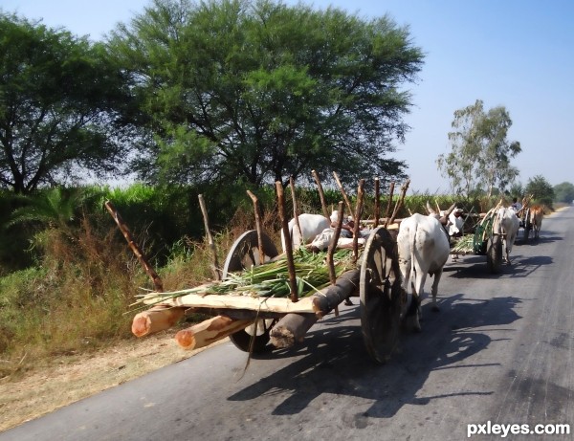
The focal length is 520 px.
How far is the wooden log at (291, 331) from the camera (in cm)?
391.4
